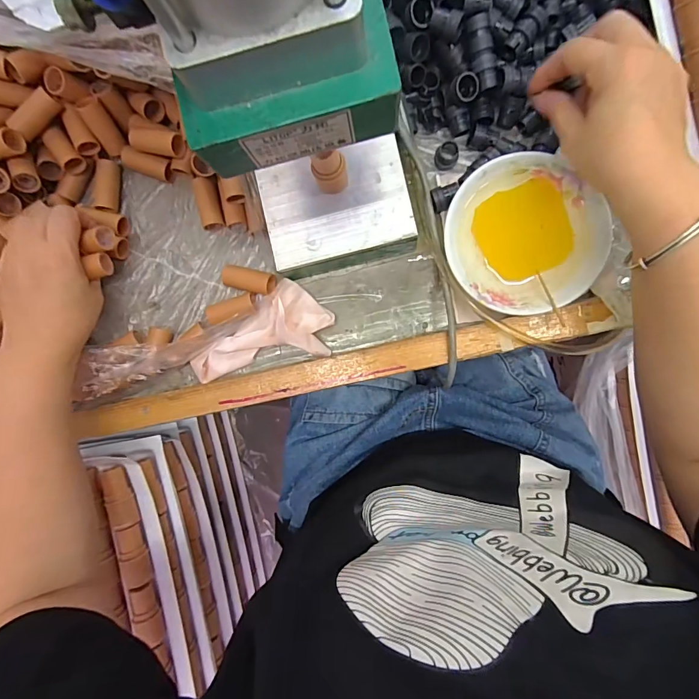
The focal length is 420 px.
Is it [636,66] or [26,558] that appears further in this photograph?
[26,558]

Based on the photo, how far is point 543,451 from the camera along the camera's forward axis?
42.9 centimetres

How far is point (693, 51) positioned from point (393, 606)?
0.439 meters

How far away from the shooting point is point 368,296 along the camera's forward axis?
1.280ft

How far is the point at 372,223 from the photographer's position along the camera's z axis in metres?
0.341

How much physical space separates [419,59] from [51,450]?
434mm

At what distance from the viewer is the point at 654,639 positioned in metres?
0.178

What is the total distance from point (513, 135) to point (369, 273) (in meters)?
0.181

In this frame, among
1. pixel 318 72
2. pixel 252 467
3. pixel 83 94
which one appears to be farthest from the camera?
pixel 252 467

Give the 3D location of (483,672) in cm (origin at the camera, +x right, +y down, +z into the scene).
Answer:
(5.8, 14.0, 18.0)

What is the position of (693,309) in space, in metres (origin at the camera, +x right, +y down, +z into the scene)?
(0.220, -0.026, 0.265)

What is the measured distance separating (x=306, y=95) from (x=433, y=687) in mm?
257

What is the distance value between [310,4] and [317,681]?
0.883 ft

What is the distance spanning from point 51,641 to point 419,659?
0.703 feet

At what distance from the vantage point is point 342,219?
345 millimetres

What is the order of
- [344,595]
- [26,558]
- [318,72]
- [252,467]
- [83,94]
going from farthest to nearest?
[252,467]
[83,94]
[26,558]
[344,595]
[318,72]

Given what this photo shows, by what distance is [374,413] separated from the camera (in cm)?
46.4

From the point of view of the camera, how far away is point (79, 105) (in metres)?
0.363

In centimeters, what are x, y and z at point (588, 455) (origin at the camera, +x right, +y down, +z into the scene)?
(26.9, 11.9, 46.7)

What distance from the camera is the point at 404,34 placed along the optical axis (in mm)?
337

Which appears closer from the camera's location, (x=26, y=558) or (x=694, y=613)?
(x=694, y=613)

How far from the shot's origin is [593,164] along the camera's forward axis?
0.902 feet

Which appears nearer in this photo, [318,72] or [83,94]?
[318,72]
